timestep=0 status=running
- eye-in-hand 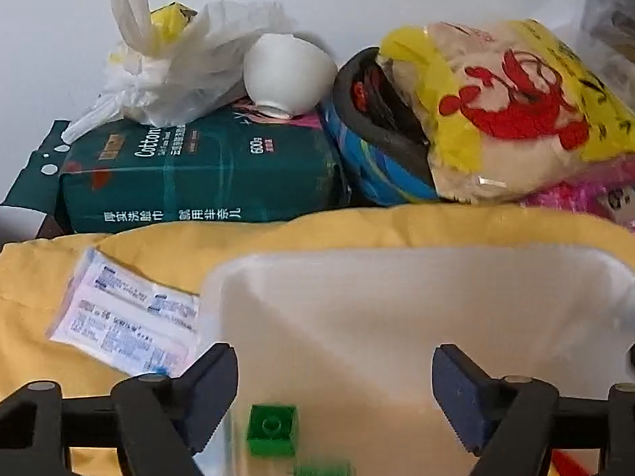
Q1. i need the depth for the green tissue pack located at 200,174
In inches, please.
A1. 17.3 inches

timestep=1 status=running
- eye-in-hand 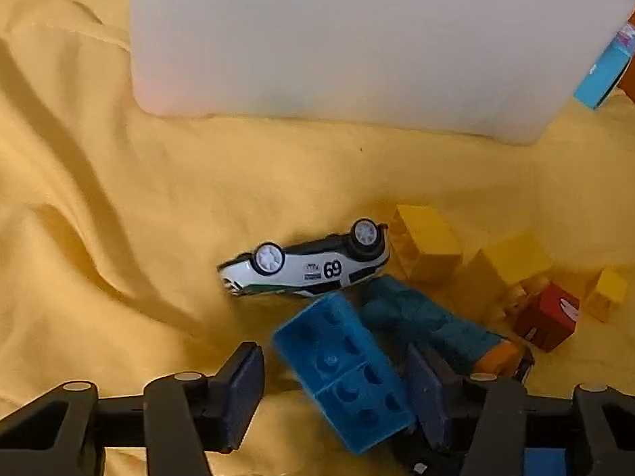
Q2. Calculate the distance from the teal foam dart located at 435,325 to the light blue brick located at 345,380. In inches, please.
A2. 1.5 inches

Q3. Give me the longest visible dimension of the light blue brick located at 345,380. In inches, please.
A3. 1.9 inches

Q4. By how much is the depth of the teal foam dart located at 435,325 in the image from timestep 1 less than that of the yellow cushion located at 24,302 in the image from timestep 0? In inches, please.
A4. 7.2 inches

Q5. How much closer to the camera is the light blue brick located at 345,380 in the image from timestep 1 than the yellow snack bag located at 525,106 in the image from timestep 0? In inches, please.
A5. 9.6 inches

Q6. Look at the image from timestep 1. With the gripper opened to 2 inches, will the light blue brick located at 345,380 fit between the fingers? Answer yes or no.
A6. yes

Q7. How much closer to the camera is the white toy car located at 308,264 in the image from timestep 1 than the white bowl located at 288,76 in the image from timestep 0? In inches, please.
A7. 11.9 inches

